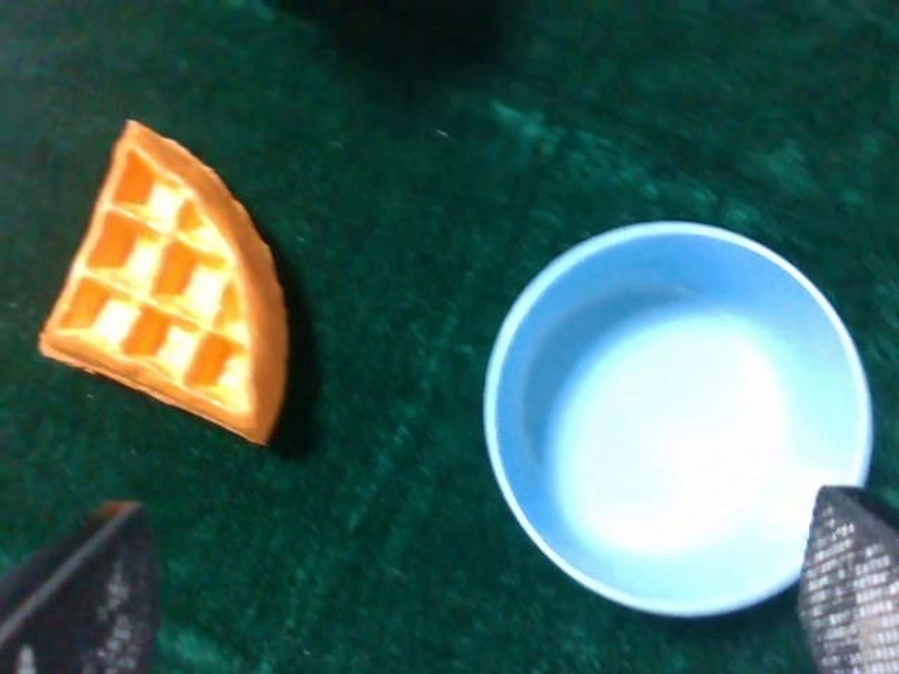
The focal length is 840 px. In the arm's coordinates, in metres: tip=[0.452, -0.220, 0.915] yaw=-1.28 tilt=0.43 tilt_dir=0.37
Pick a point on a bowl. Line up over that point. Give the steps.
Bowl: at (496, 407)
Spot straight below the gripper: (477, 447)
Offset right in the picture ≈ 0.007 m
Offset up in the picture ≈ 0.016 m
Picture right, in the arm's axes = (cos(yaw), sin(yaw)) = (cos(-1.28), sin(-1.28)) = (0.287, -0.958)
Picture up, in the arm's axes = (-sin(yaw), cos(yaw)) = (0.958, 0.287)
Move = offset right × picture right + offset up × picture up = 0.007 × (0.287, -0.958) + 0.016 × (0.958, 0.287) = (0.017, -0.002) m
New position = tip + move = (0.452, -0.220) + (0.017, -0.002) = (0.469, -0.222) m
Length of the move = √(0.017² + (-0.002)²) = 0.017 m
Lined up already (within 0.02 m)? 0.017 < 0.02, so yes
